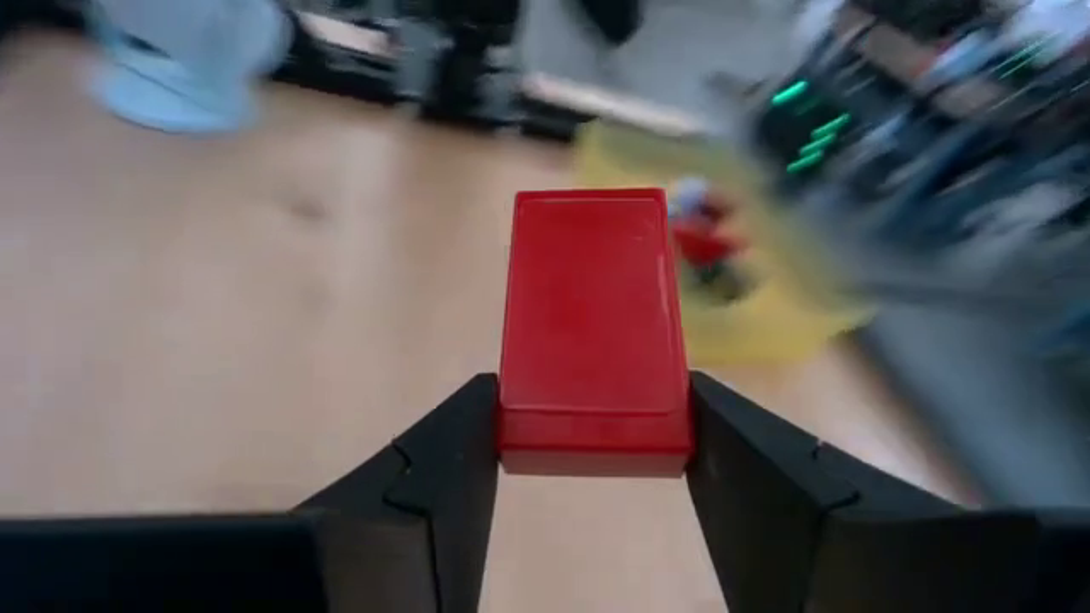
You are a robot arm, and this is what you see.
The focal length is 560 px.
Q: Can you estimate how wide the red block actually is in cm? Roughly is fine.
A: 3
